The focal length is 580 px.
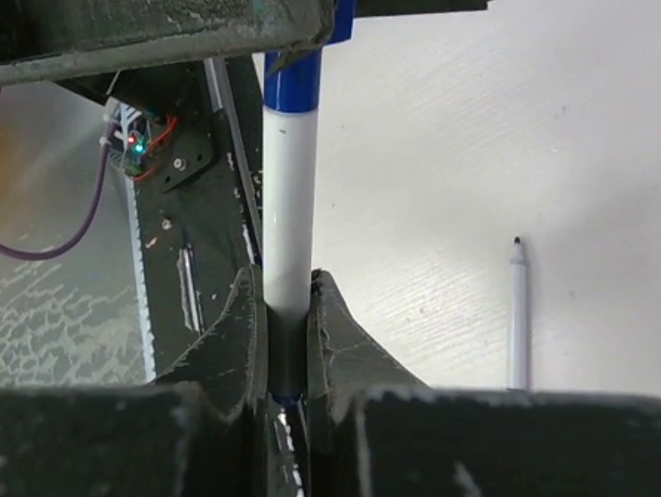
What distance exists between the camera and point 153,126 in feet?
1.711

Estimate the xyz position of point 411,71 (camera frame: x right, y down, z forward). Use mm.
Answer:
(55, -121, 395)

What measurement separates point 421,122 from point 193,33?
0.317 m

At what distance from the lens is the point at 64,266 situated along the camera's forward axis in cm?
56.5

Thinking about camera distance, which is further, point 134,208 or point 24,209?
point 24,209

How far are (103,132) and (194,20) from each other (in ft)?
1.814

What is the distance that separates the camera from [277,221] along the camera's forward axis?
0.101 meters

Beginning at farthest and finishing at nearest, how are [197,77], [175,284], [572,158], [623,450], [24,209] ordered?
1. [24,209]
2. [197,77]
3. [175,284]
4. [572,158]
5. [623,450]

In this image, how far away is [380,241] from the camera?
379 mm

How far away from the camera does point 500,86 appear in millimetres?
356

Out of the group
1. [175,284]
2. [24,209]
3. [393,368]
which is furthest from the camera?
[24,209]

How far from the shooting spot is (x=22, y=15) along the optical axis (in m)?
0.104

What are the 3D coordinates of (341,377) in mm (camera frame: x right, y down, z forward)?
(1, 18, 82)

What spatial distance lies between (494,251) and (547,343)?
0.189 ft

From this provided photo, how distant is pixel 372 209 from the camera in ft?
1.272

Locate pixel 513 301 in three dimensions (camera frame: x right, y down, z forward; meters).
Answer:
(0.099, 0.029, 0.322)

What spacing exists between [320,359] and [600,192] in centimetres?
26.9

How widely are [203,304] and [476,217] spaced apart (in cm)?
21.9

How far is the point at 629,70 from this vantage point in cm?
31.7

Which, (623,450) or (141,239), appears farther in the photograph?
(141,239)

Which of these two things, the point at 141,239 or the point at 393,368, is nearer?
the point at 393,368

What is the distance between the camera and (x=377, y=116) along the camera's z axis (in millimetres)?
402

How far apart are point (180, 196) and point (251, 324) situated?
1.337 ft
